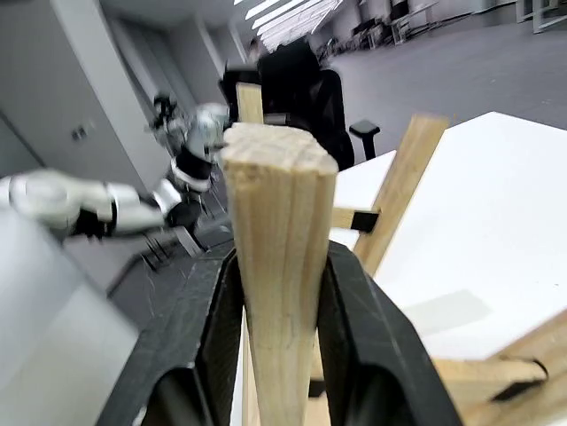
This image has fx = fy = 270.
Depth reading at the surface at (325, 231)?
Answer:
~6.9 cm
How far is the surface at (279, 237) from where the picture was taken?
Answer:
~6.9 cm
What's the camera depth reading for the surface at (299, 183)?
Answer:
~6.1 cm
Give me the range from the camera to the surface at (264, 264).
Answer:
~7.2 cm
